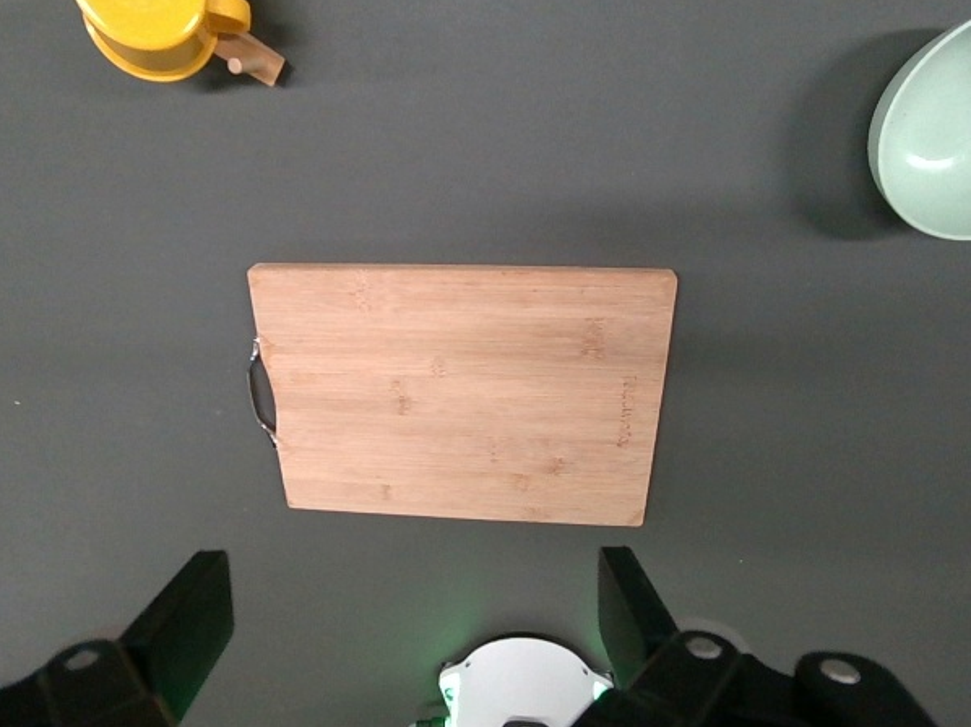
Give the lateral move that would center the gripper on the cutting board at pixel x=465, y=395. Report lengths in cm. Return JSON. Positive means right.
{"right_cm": 1.7}
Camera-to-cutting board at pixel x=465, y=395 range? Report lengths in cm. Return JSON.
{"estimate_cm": 52.5}
